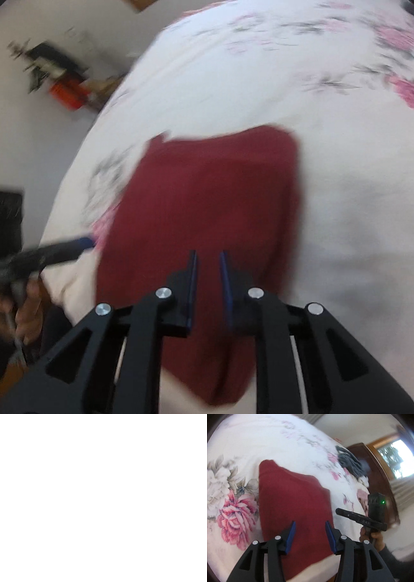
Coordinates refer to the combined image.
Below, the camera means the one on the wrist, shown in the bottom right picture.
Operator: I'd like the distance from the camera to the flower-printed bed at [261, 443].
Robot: It's roughly 0.211 m from the lens.
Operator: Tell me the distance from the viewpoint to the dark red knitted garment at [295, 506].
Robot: It's 0.190 m away.
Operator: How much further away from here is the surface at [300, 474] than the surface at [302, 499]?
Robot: Looks like 0.062 m.
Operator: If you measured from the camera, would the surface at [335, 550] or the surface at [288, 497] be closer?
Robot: the surface at [335, 550]
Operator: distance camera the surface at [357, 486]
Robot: I'd estimate 0.807 m.
